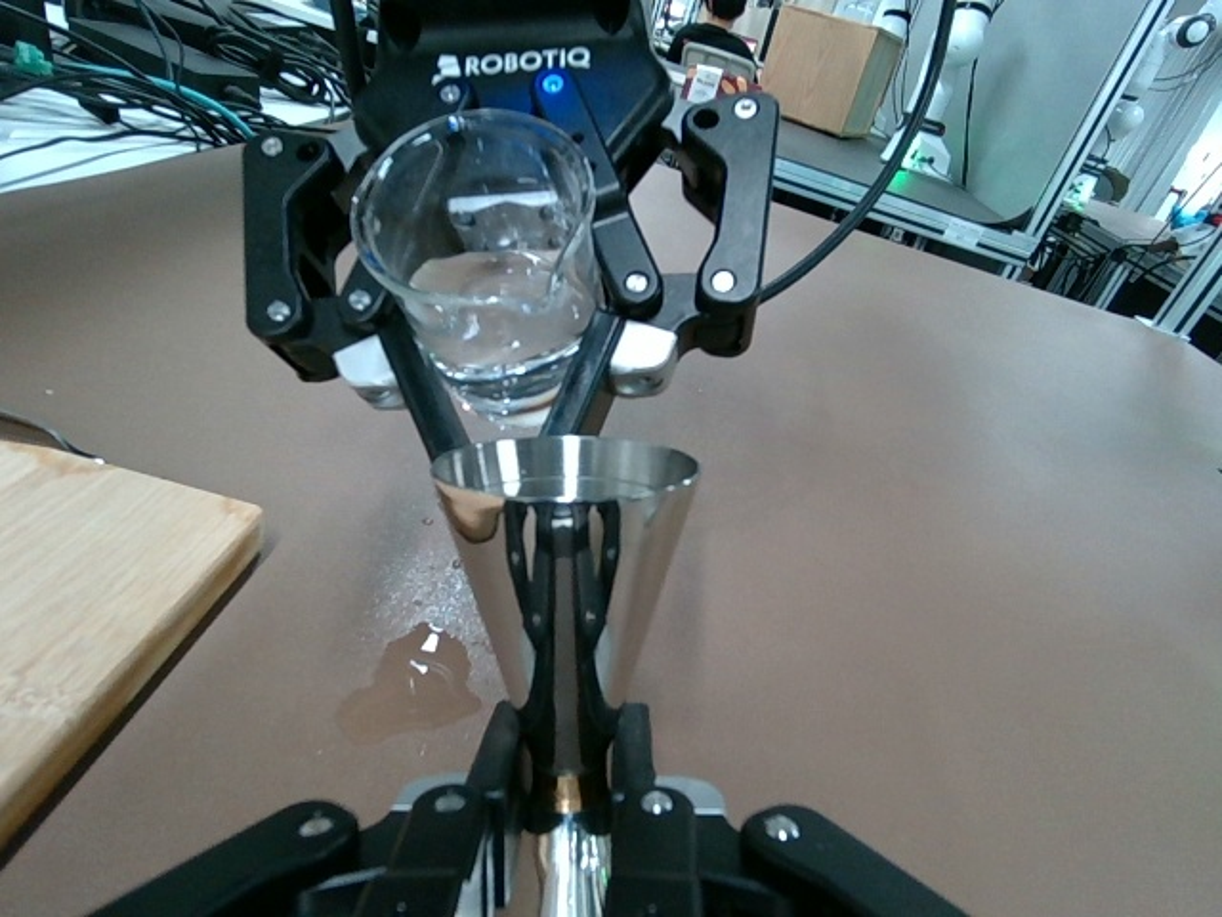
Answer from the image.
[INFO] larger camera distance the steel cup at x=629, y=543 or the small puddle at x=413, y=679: The small puddle
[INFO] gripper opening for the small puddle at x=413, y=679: 4.2 cm
